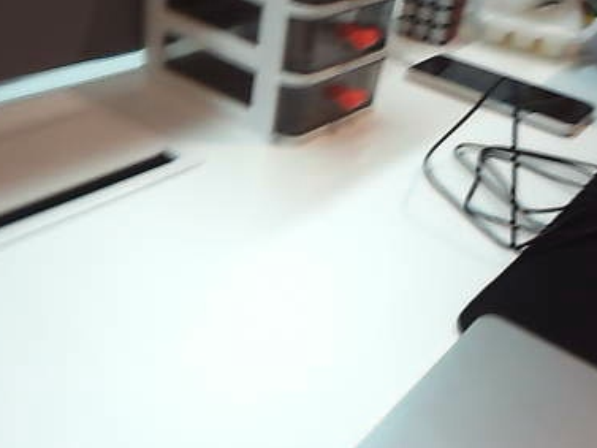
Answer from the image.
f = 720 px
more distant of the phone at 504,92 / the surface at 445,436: The phone at 504,92.
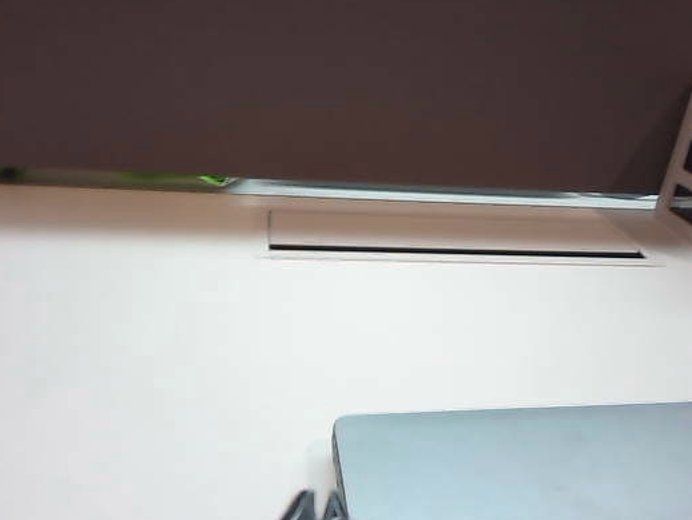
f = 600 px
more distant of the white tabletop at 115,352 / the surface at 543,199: The surface at 543,199.
